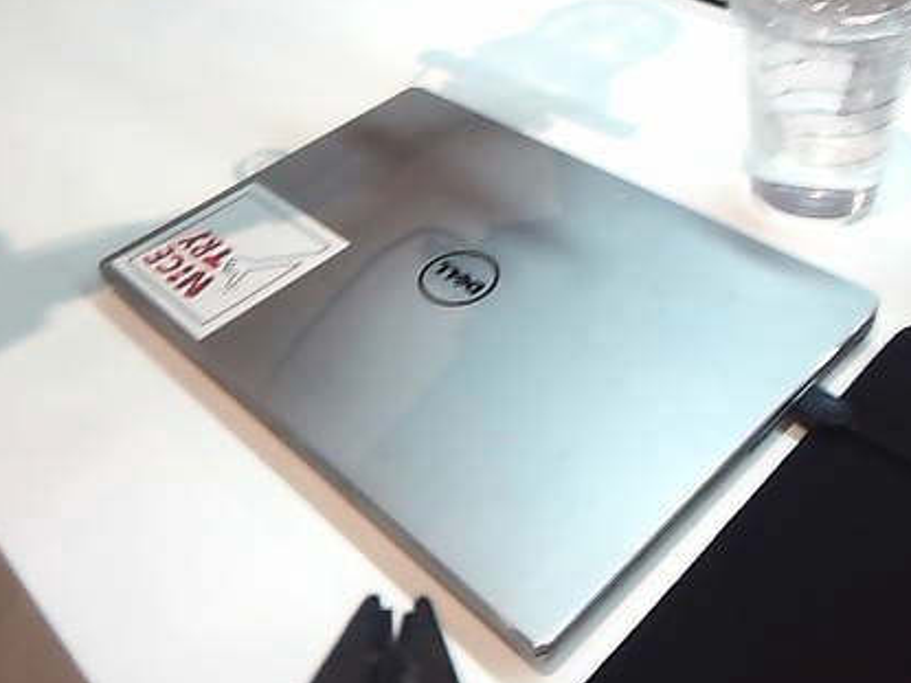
jaw tips to the silver-grey laptop located at x=505, y=365 forward along the gripper's pointing direction - 0.29 m.
